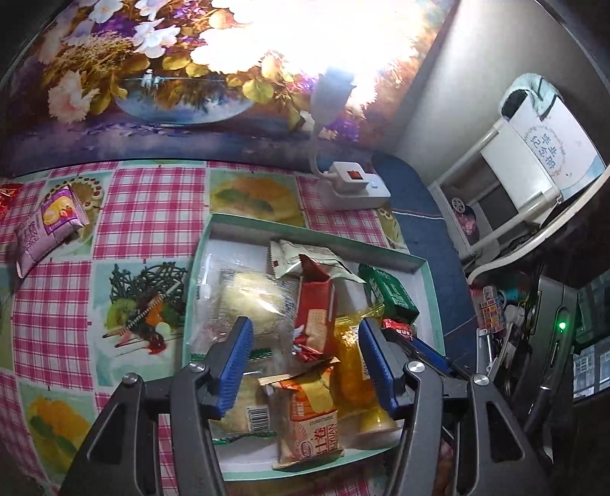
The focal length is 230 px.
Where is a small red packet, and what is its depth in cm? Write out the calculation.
Pixel: (316, 309)
Opposite edges: (312, 361), (317, 265)
Span in pixels = √((317 − 312)² + (361 − 265)²) = 96 px
Real span ≈ 7.7 cm
Distance from the camera = focal length × real span / span in pixels = 230 × 7.7 / 96 = 18.4 cm
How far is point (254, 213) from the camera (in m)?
0.261
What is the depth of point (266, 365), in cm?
18.0
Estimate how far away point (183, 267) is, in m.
0.202
